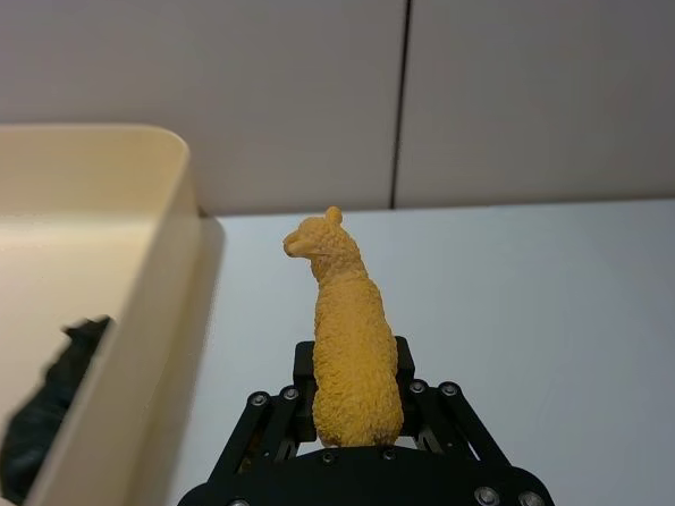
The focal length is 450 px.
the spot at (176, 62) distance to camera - 30.6 centimeters
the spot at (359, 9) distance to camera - 29.2 centimeters
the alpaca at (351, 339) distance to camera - 14.9 centimeters
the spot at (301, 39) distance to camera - 30.1 centimeters
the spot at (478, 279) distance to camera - 32.4 centimeters
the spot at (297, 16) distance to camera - 29.2 centimeters
